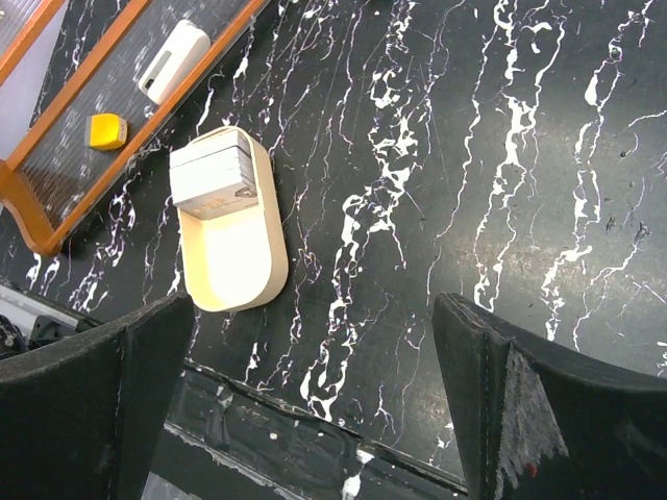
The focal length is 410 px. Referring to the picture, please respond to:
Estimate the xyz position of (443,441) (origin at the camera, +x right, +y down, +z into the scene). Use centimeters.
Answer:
(9.1, 15.6, 34.0)

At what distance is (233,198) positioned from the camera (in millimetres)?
416

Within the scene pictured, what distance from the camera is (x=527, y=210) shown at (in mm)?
343

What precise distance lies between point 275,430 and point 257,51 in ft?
1.384

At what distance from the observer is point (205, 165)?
0.407m

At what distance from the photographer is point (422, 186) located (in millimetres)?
380

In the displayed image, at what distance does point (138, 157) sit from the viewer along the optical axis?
1.740 ft

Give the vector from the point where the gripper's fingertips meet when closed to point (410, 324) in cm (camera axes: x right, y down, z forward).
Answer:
(7.6, 4.6, 21.6)

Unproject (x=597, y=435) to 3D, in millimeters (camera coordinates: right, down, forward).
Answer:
(40, 27, 61)

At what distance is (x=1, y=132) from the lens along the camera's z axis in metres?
0.604

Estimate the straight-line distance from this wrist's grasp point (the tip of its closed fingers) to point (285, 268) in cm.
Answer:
25.7

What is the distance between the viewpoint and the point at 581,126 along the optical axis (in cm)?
33.7

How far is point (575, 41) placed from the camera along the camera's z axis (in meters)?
0.349

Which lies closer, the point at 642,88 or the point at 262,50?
the point at 642,88

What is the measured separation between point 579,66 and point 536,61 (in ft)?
0.115

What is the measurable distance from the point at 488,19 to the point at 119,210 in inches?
18.82

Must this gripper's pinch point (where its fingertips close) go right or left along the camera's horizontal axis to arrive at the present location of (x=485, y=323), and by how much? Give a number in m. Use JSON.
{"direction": "right", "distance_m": 0.048}

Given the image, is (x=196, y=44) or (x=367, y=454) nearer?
(x=367, y=454)

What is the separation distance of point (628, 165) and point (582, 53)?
0.349 feet

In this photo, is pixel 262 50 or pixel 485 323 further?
pixel 262 50

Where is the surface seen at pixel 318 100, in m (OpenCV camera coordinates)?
(-0.017, -0.165, 0.439)

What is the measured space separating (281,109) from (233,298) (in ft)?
0.702

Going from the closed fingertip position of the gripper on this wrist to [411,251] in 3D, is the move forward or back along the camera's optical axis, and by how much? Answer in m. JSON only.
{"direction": "forward", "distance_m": 0.226}

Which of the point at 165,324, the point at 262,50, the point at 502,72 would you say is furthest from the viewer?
the point at 262,50

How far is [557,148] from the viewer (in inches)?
13.45

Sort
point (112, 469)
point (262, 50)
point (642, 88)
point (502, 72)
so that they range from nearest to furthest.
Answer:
point (112, 469), point (642, 88), point (502, 72), point (262, 50)

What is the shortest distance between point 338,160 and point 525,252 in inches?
7.79
